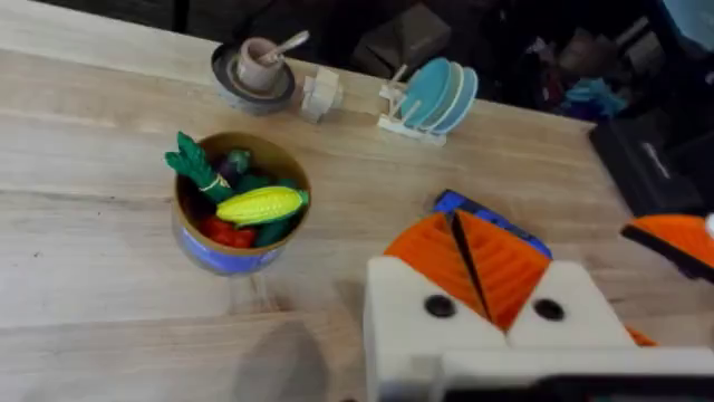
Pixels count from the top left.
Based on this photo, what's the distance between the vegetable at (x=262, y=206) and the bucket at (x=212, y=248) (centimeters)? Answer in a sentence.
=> The direct distance between the vegetable at (x=262, y=206) and the bucket at (x=212, y=248) works out to 6.3 cm.
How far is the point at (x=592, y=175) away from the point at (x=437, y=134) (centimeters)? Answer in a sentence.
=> The actual distance between the point at (x=592, y=175) and the point at (x=437, y=134) is close to 39.5 cm.
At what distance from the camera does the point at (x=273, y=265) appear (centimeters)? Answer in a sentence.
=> Along the camera's viewing axis, the point at (x=273, y=265) is 49.9 cm out.
